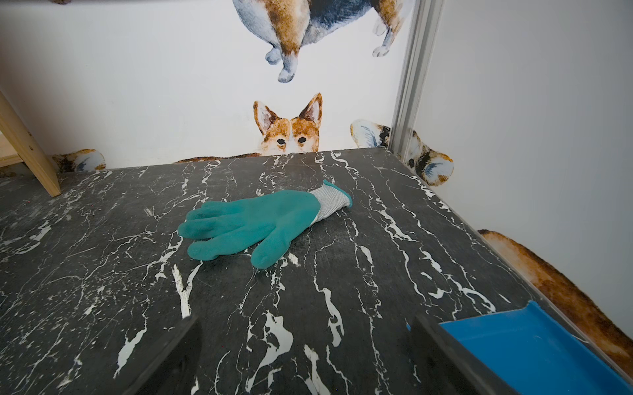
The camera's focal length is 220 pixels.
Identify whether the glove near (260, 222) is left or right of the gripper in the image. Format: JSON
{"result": "left"}
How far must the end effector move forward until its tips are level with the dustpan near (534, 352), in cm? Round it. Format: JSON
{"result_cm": 5}
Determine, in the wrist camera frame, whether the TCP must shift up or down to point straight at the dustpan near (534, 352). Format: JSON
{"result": "down"}
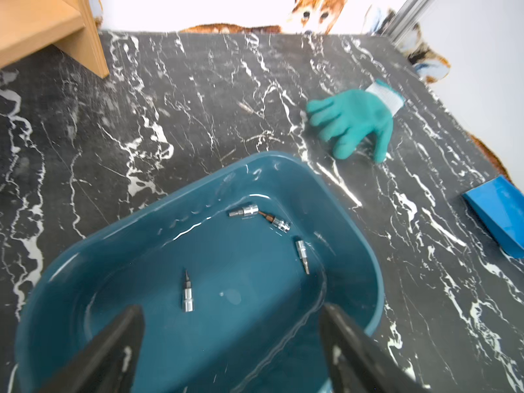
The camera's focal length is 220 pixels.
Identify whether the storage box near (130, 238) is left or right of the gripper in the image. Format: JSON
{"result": "left"}
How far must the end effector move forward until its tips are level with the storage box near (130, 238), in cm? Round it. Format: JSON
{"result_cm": 8}
